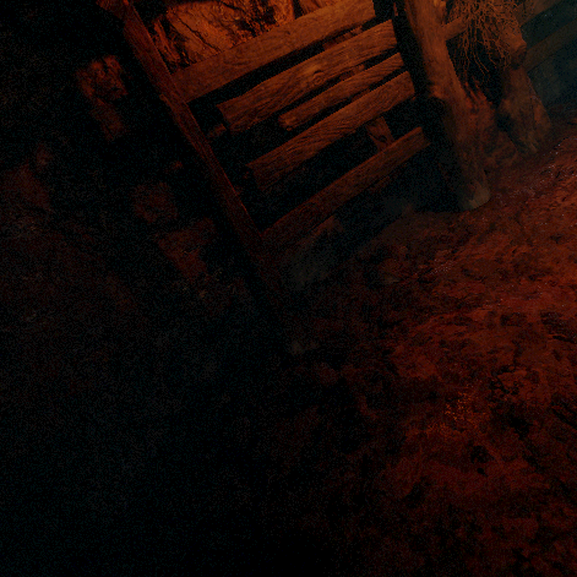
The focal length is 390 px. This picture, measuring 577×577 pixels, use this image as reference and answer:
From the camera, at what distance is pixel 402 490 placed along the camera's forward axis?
2.03 m

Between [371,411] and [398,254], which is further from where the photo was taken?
[398,254]

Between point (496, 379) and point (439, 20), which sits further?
point (439, 20)

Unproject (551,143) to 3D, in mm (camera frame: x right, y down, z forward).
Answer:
(3087, -1705, 4521)

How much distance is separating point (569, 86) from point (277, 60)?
17.9 feet

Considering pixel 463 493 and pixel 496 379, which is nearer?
pixel 463 493

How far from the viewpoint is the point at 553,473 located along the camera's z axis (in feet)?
6.02

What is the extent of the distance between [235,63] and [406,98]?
1837 millimetres

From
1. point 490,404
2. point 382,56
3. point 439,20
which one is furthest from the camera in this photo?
point 382,56

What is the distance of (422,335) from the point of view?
286 centimetres

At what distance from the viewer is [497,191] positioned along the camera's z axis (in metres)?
4.30

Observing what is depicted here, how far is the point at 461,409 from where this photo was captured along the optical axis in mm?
2195

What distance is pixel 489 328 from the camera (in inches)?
104

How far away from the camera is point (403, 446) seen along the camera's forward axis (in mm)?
2178

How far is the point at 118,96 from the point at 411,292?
2.83 metres

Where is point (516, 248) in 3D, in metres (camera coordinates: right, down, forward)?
(2.00, -0.37, 3.46)

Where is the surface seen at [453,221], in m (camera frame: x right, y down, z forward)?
(1.81, -0.75, 4.28)

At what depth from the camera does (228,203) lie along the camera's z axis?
2.83 meters

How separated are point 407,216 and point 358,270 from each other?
3.45 ft

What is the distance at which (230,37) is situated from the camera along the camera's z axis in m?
3.01

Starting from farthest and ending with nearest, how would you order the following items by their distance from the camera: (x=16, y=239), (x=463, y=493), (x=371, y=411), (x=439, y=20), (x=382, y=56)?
(x=382, y=56)
(x=439, y=20)
(x=16, y=239)
(x=371, y=411)
(x=463, y=493)

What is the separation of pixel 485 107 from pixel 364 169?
6.91ft

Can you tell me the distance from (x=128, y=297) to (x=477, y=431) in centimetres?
261
